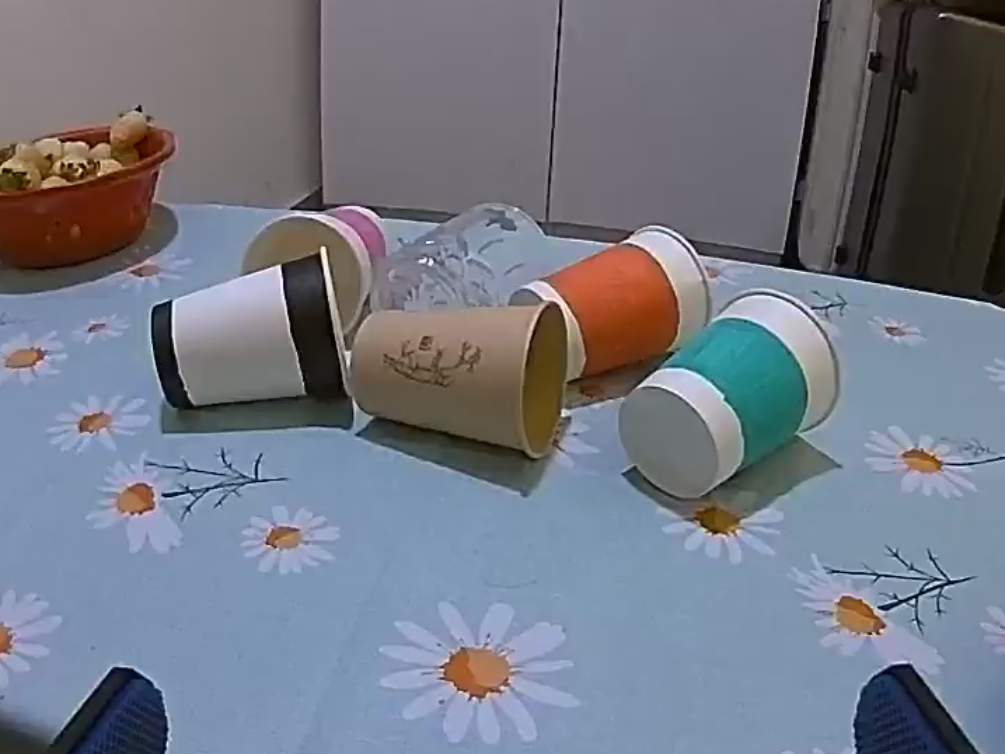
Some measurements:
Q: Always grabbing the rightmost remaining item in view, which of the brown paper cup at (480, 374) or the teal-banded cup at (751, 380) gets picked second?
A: The brown paper cup.
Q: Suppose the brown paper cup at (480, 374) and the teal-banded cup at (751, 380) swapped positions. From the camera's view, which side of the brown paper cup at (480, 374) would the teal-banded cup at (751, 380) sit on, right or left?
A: Left.
